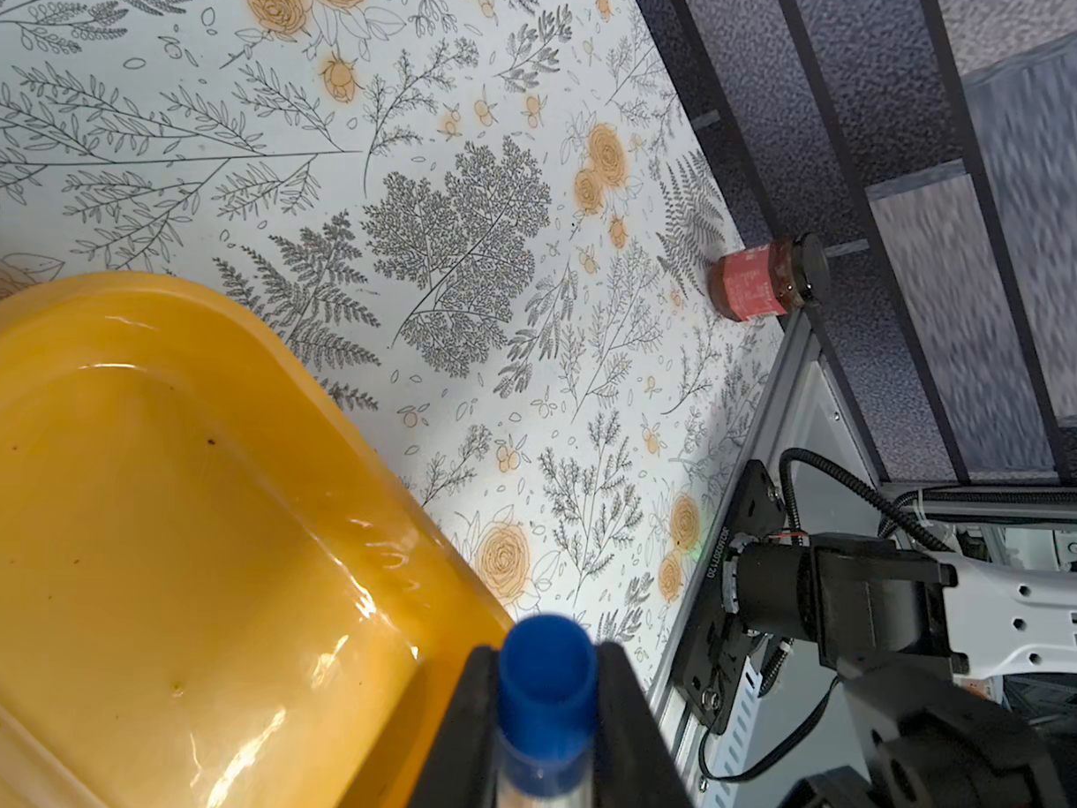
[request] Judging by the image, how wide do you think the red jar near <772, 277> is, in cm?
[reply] The red jar near <772, 277>: about 5 centimetres.
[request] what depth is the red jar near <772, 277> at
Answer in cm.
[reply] Around 47 centimetres.
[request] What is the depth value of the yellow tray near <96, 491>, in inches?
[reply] The depth is 8 inches.
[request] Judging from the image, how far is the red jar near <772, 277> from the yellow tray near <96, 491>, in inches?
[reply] Around 17 inches.
